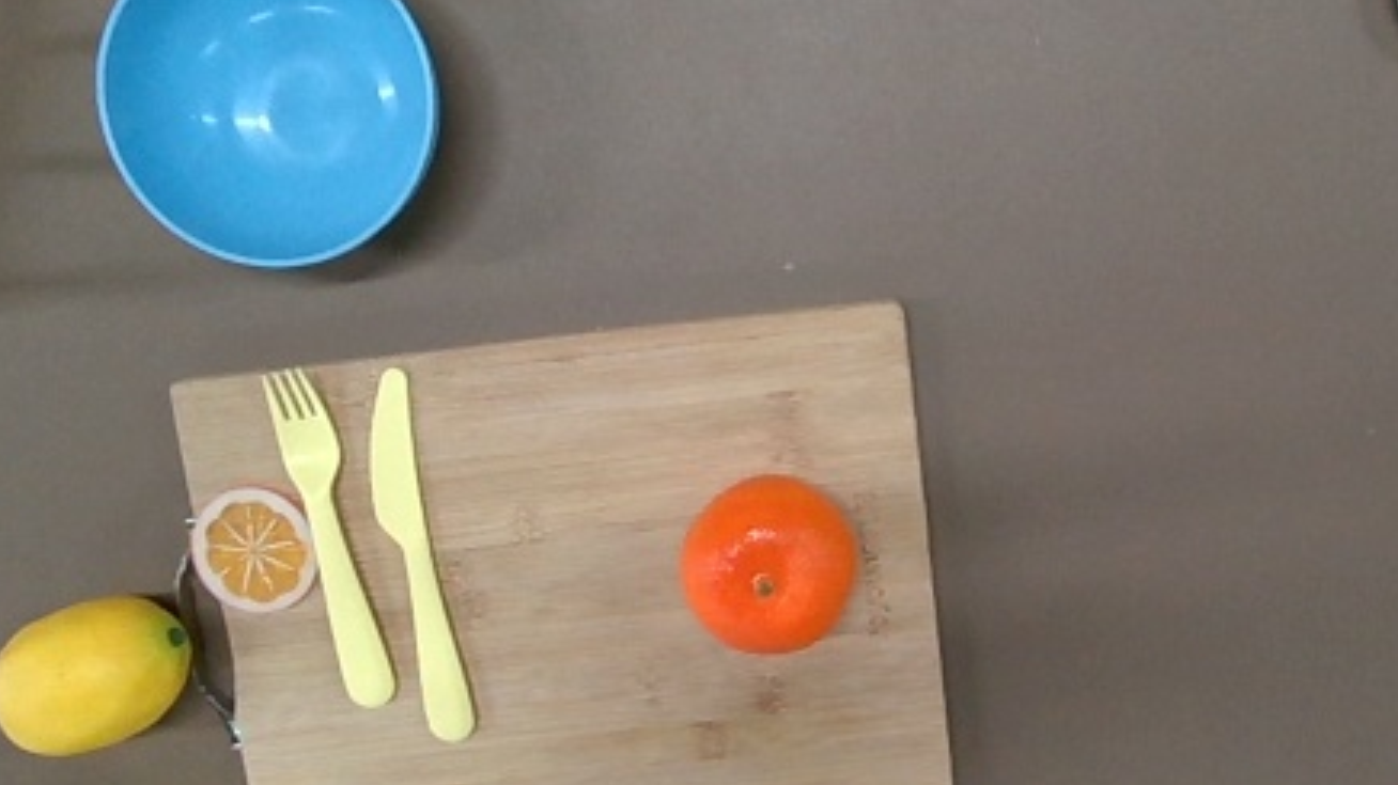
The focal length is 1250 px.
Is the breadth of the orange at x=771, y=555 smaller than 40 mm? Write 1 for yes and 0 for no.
0
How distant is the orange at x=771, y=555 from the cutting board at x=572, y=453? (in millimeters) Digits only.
116
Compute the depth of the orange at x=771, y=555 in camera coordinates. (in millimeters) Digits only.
502
